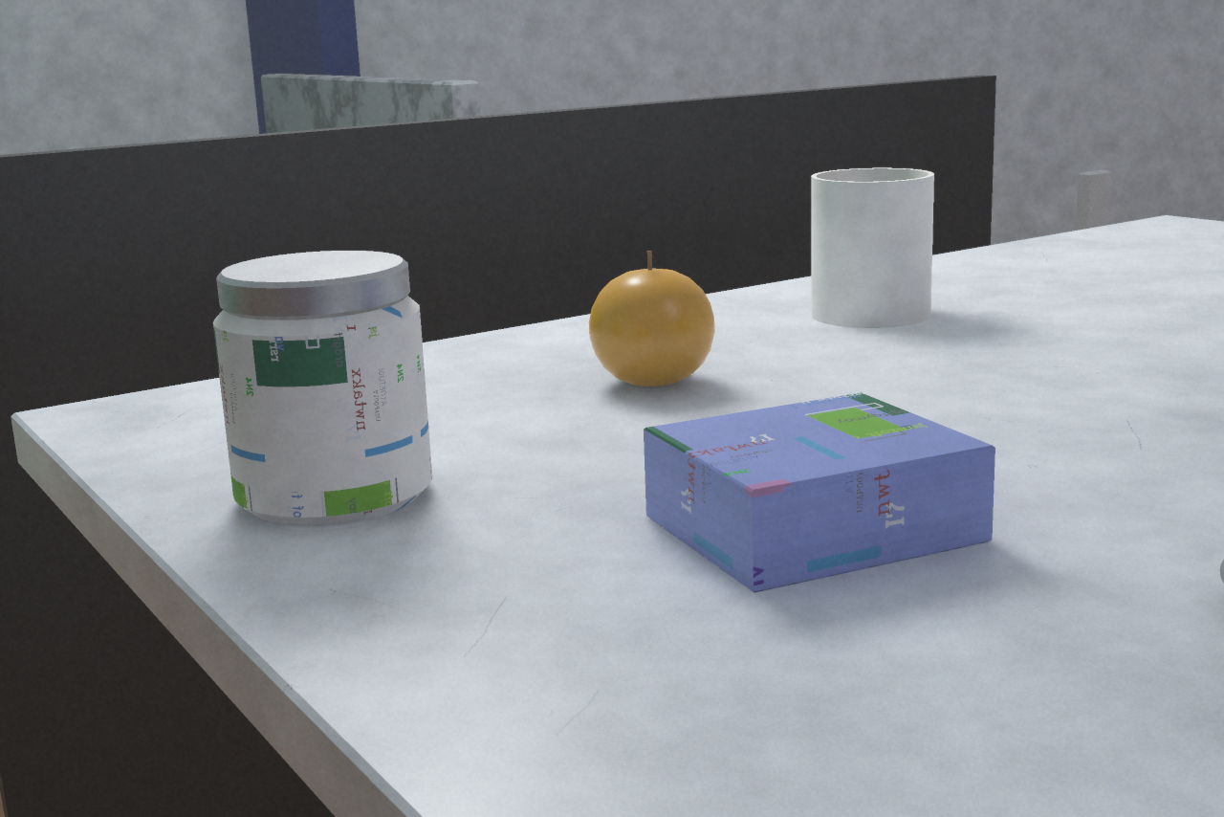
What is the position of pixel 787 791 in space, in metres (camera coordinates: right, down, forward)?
(0.045, 0.098, 0.363)

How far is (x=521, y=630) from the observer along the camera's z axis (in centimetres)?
46.4

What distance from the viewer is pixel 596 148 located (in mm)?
1174

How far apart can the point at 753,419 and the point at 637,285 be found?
0.192m

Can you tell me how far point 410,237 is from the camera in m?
1.098

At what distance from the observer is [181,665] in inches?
41.95

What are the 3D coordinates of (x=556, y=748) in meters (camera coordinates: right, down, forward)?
(-0.015, 0.093, 0.389)

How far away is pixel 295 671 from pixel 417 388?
165 mm

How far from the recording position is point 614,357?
28.99 inches

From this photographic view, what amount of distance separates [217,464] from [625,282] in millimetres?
226

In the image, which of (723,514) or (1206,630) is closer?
(1206,630)

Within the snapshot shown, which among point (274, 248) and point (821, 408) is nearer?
point (821, 408)

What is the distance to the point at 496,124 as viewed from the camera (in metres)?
1.119

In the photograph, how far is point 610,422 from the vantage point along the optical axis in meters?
0.696

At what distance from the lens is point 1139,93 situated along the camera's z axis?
13.613 feet

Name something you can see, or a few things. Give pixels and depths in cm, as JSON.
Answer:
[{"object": "mug", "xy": [871, 247], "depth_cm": 86.1}, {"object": "jar", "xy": [322, 386], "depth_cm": 54.8}]

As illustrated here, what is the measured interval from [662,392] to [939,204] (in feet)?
2.461

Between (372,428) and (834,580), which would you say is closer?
(834,580)
